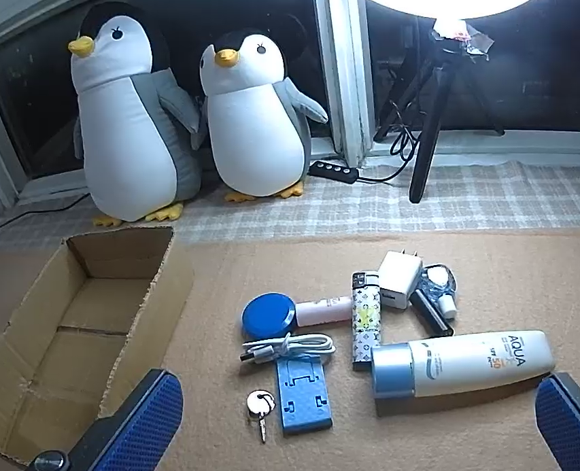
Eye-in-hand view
Input: Could you estimate how far the blue stand @ (302, 396) is from the camera? Measure in millimeters. Digits only.
Output: 309
Input: Need depth of the blue round tin @ (268, 315) from the camera. Measure in millimeters. Digits only.
Output: 376
Input: distance from the key @ (260, 404) to the blue round tin @ (268, 315)? Measure in millimeters. Digits only.
Output: 87
Input: How far are the surface at (234, 160) and the blue stand @ (302, 396) from each other? Measure in millimeters. Digits only.
Output: 308
Input: Let me check the distance from the patterned lighter @ (364, 325) to the white charger @ (400, 281). Measure in millimeters. Digits only.
Output: 56
